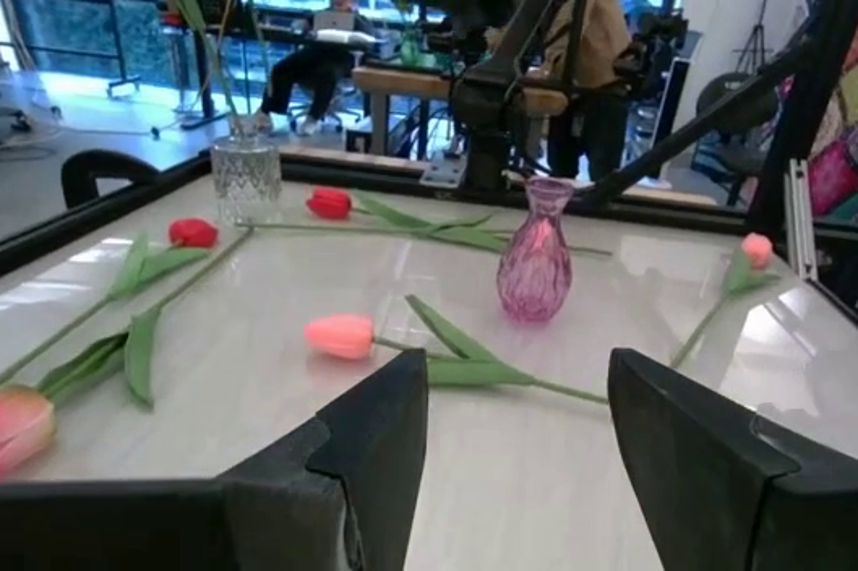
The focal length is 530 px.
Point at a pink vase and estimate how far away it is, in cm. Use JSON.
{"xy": [536, 276], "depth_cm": 40.4}
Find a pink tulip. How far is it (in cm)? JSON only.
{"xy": [2, 433], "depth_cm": 23.9}
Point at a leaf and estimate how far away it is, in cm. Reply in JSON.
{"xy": [467, 349], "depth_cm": 34.8}
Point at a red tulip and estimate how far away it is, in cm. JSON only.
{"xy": [193, 232], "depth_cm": 47.4}
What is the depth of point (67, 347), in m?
0.334
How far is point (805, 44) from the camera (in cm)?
56.7
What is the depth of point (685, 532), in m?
0.076
